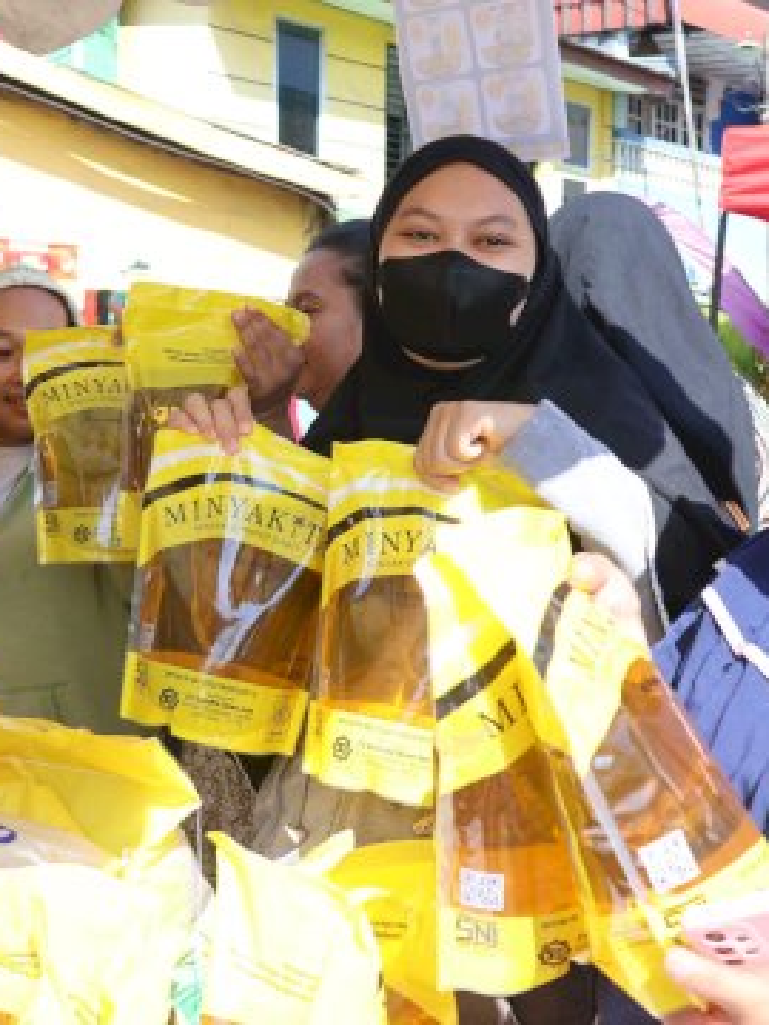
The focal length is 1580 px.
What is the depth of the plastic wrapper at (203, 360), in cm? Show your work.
Opposite edges: (130, 477), (306, 322)
Real span ≈ 33.5 cm
Span in pixels = sqrt((306 - 130)^2 + (477 - 322)^2) = 235 px
Distance from the camera = focal length * real span / span in pixels = 1580 * 33.5 / 235 = 225.2 cm
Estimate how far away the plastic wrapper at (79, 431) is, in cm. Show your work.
Opposite edges: (73, 327), (93, 563)
Real span ≈ 36.1 cm
Span in pixels = sqrt((93 - 73)^2 + (563 - 327)^2) = 237 px
Distance from the camera = focal length * real span / span in pixels = 1580 * 36.1 / 237 = 240.7 cm
